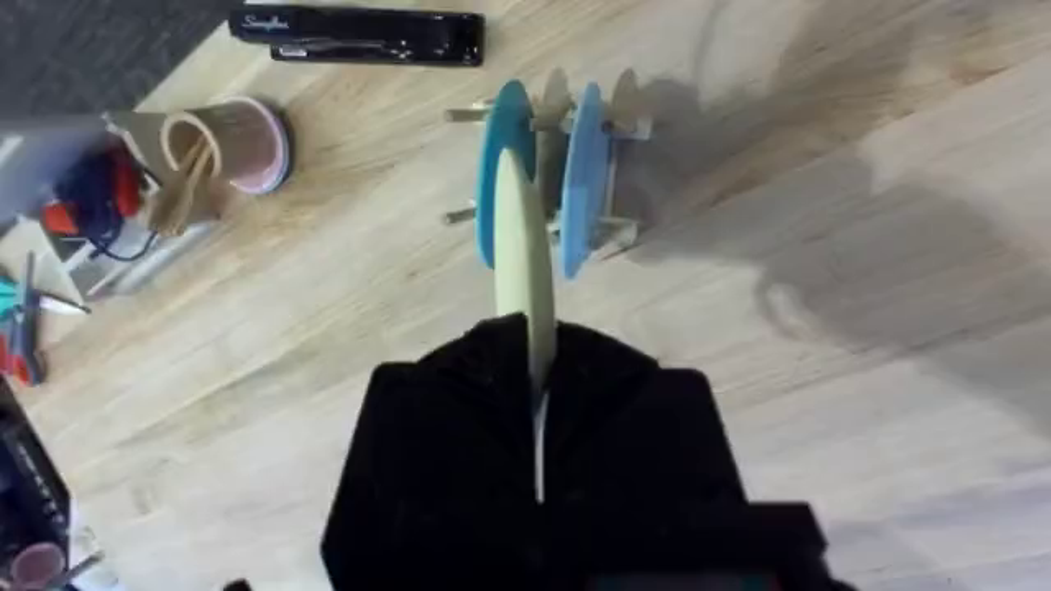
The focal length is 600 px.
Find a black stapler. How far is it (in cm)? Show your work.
Pixel: (357, 33)
Edges: (230, 31), (484, 40)
Size in the image = √((484 - 230)² + (40 - 31)²) = 254 px
True size ≈ 18.1 cm
Distance from the camera = focal length × true size / size in the image = 600 × 18.1 / 254 = 42.8 cm
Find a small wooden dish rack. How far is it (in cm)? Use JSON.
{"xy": [611, 230], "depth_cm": 41.2}
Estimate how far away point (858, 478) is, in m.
0.400
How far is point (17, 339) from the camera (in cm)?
70.5
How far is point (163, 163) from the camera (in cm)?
52.7
